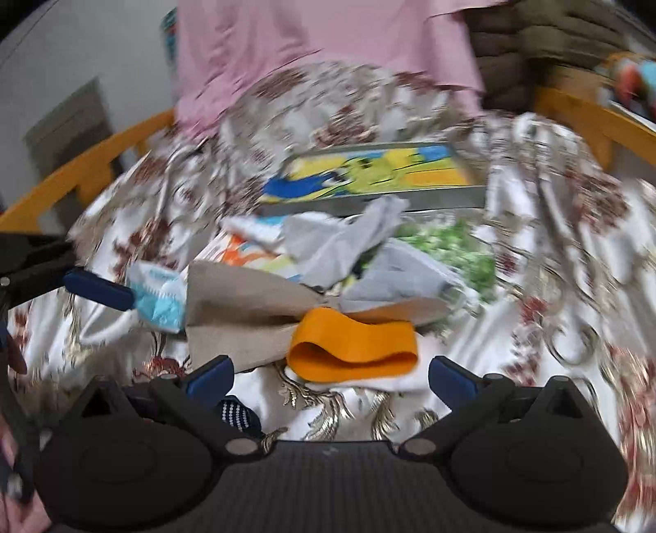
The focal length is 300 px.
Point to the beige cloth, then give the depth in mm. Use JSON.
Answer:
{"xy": [241, 311], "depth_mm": 243}

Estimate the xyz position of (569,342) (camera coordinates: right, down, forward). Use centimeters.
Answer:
(22.3, 5.4, 21.7)

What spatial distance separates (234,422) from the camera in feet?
0.652

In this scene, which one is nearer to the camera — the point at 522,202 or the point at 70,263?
the point at 70,263

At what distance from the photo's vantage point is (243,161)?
0.618 meters

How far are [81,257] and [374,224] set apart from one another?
413 mm

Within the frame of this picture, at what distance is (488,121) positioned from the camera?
0.603m

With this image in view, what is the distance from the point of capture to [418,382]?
0.215 m

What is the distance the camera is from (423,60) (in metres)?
0.798

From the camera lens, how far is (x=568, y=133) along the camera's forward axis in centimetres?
39.2

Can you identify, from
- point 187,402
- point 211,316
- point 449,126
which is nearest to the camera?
point 187,402

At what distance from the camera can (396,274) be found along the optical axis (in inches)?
9.40

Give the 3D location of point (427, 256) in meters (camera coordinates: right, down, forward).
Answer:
(0.078, -0.023, 0.240)

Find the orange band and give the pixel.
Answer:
[354, 346]

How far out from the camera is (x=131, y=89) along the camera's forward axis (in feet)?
3.321

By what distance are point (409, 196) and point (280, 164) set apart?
338 millimetres

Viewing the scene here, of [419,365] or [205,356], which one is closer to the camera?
[419,365]

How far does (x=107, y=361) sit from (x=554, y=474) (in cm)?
32.7

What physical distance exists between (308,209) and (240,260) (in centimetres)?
17.0
